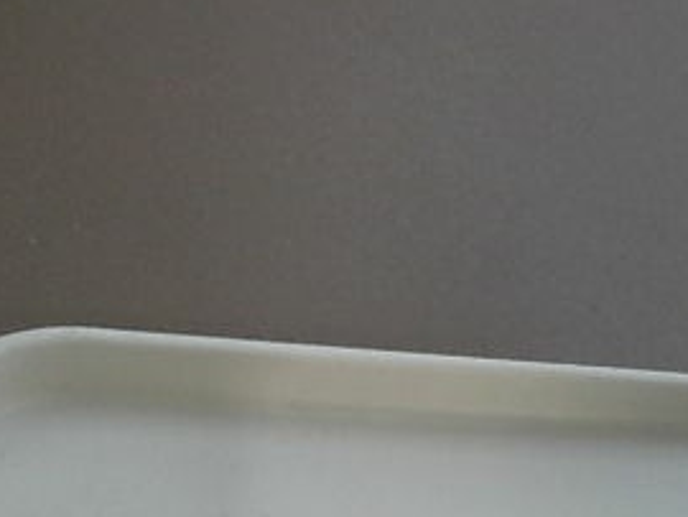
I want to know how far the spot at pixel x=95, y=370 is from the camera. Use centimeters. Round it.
Estimated at 20 cm.
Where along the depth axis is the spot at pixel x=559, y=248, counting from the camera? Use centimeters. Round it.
Roughly 24 cm from the viewpoint.
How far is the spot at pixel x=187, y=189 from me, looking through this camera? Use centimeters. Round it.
Looks like 22 cm.
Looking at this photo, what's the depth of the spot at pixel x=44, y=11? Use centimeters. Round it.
It's 23 cm away.
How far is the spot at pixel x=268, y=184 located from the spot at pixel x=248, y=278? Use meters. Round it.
Estimated: 0.02 m.
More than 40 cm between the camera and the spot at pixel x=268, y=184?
No.
